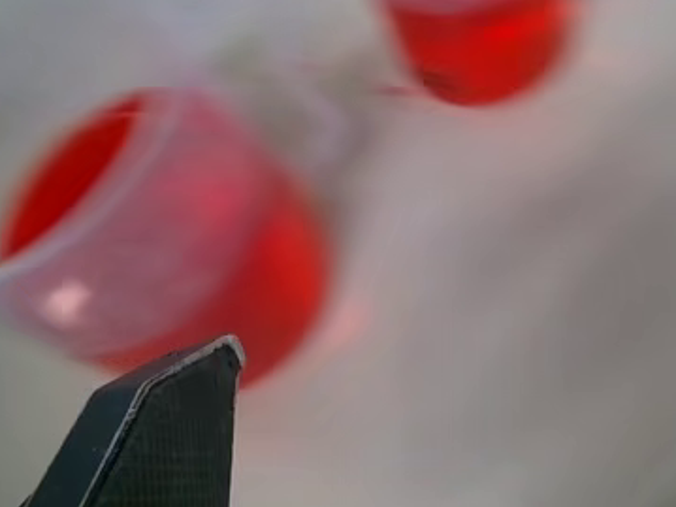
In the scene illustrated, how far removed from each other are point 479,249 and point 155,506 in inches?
6.57

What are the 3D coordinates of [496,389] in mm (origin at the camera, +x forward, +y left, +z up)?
(204, -44, -38)

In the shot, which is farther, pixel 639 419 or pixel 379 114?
pixel 379 114

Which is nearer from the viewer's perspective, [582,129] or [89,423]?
[89,423]

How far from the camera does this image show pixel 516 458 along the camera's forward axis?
193mm

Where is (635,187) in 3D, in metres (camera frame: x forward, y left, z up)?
(0.220, -0.091, 0.020)

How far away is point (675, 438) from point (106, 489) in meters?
0.16

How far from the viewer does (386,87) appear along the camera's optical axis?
264mm

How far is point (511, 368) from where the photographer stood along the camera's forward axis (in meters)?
0.20

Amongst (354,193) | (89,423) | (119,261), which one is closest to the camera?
(89,423)

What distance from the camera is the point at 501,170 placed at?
23.7cm

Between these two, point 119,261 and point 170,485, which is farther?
point 119,261

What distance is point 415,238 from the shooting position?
0.23 m

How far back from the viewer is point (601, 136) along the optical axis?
0.760 ft

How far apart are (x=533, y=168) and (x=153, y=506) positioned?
7.37 inches

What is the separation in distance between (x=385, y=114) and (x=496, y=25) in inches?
1.97

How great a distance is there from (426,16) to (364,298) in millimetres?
89

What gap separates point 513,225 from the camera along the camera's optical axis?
0.23 metres

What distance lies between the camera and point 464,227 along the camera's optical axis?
231 mm

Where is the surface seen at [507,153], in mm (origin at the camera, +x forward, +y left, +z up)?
(239, -55, 32)

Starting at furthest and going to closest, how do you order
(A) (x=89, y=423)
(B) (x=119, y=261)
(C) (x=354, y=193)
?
(C) (x=354, y=193), (B) (x=119, y=261), (A) (x=89, y=423)

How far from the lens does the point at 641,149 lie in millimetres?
225
